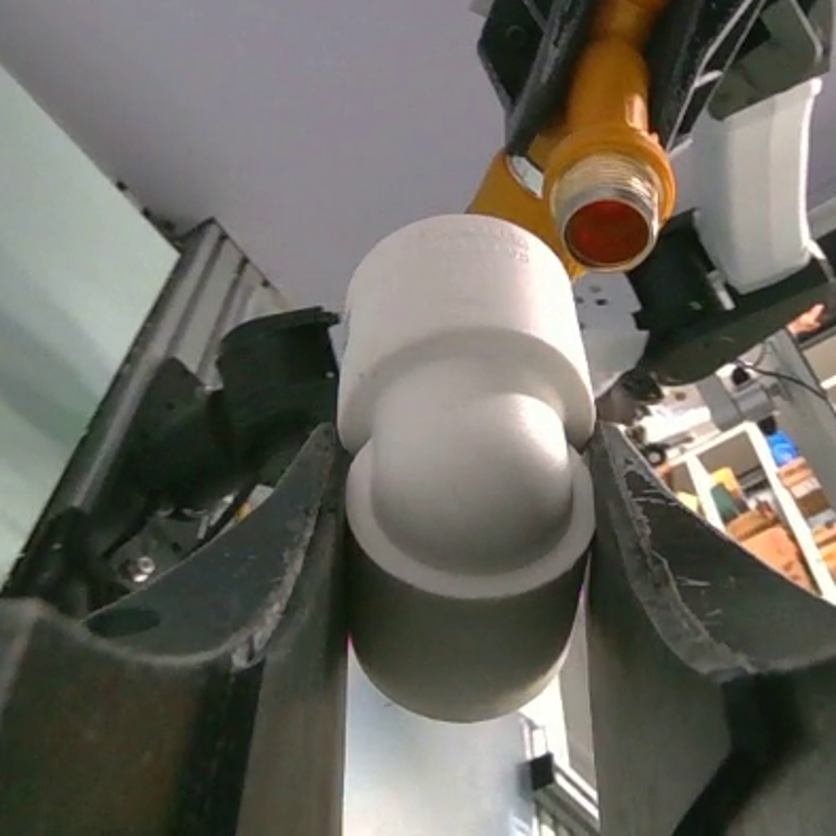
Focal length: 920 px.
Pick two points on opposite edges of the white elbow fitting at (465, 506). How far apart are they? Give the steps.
True size ≈ 7.2 cm
Edge pixels: (465, 215), (465, 720)
Size in the image = 720 − 215 = 505 px
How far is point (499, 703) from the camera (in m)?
0.123
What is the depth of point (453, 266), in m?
0.133
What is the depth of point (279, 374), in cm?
52.5
